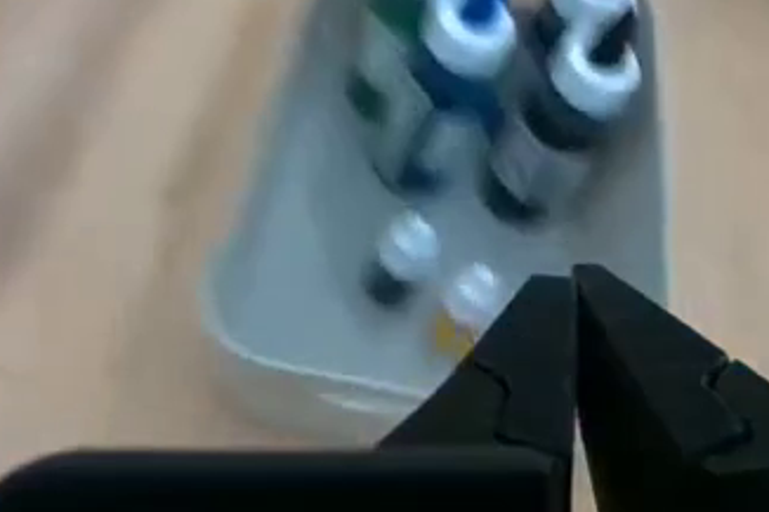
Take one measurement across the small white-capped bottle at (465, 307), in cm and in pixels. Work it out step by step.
Real size ~ 3.6 cm
Edge pixels: (437, 345), (493, 272)
Size in the image = sqrt((493 - 437)**2 + (345 - 272)**2) = 92 px
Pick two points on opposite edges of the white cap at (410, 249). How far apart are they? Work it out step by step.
Real size ~ 2.3 cm
Edge pixels: (389, 271), (432, 227)
Size in the image = sqrt((432 - 389)**2 + (271 - 227)**2) = 62 px
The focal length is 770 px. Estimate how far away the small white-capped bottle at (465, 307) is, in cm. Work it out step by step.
Distance from the camera = focal length * real size / size in the image = 770 * 3.6 / 92 = 30.1 cm
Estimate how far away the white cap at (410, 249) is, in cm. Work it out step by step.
Distance from the camera = focal length * real size / size in the image = 770 * 2.3 / 62 = 28.6 cm
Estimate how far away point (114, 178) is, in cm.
28.9
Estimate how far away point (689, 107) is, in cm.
40.9
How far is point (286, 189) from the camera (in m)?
0.31
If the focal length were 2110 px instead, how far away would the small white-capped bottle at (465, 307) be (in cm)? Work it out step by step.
Distance from the camera = focal length * real size / size in the image = 2110 * 3.6 / 92 = 82.6 cm
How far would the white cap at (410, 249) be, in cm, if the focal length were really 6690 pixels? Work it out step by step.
Distance from the camera = focal length * real size / size in the image = 6690 * 2.3 / 62 = 248.2 cm
